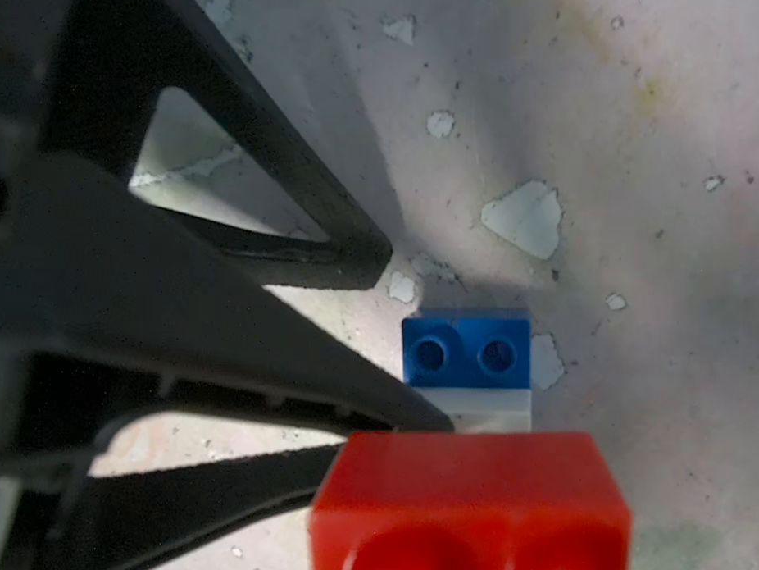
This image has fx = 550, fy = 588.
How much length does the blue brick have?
1.2 inches
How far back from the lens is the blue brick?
5.3 inches
